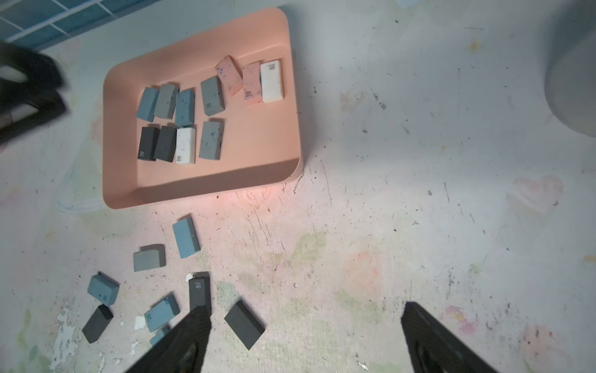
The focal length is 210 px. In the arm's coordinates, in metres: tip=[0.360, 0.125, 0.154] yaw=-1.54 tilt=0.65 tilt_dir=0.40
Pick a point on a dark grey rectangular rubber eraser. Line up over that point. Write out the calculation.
Dark grey rectangular rubber eraser: at (102, 316)
Spot straight below the gripper: (335, 259)
Offset right in the image ~ -0.332 m
Offset up in the image ~ -0.088 m
Image right, in the arm's axes = (cos(yaw), sin(yaw)) = (cos(-1.54), sin(-1.54)) = (0.031, -1.000)
Image up, in the arm's axes = (-sin(yaw), cos(yaw)) = (1.000, 0.031)
Move = offset right * image right + offset up * image up = -0.332 * (0.031, -1.000) + (-0.088) * (1.000, 0.031) = (-0.098, 0.329) m
New position = tip + move = (0.360, 0.125) + (-0.098, 0.329) = (0.262, 0.454) m
Length of the move = sqrt((-0.098)**2 + 0.329**2) = 0.343 m
Lined up to begin with (within 0.02 m)? 0.343 >= 0.02, so no
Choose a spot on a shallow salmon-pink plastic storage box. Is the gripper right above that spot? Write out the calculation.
Shallow salmon-pink plastic storage box: at (261, 156)
Spot straight below the gripper: (335, 259)
Offset right in the image ~ -0.089 m
Offset up in the image ~ 0.116 m
Image right, in the arm's axes = (cos(yaw), sin(yaw)) = (cos(-1.54), sin(-1.54)) = (0.031, -1.000)
Image up, in the arm's axes = (-sin(yaw), cos(yaw)) = (1.000, 0.031)
Move = offset right * image right + offset up * image up = -0.089 * (0.031, -1.000) + 0.116 * (1.000, 0.031) = (0.113, 0.093) m
New position = tip + move = (0.360, 0.125) + (0.113, 0.093) = (0.473, 0.218) m
Length of the move = sqrt(0.113**2 + 0.093**2) = 0.146 m
Lined up (within 0.02 m)? 0.146 >= 0.02, so no
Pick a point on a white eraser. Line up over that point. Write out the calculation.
White eraser: at (272, 87)
Spot straight below the gripper: (335, 259)
Offset right in the image ~ -0.073 m
Offset up in the image ~ 0.194 m
Image right, in the arm's axes = (cos(yaw), sin(yaw)) = (cos(-1.54), sin(-1.54)) = (0.031, -1.000)
Image up, in the arm's axes = (-sin(yaw), cos(yaw)) = (1.000, 0.031)
Move = offset right * image right + offset up * image up = -0.073 * (0.031, -1.000) + 0.194 * (1.000, 0.031) = (0.192, 0.079) m
New position = tip + move = (0.360, 0.125) + (0.192, 0.079) = (0.552, 0.204) m
Length of the move = sqrt(0.192**2 + 0.079**2) = 0.208 m
Lined up to begin with (within 0.02 m)? 0.208 >= 0.02, so no
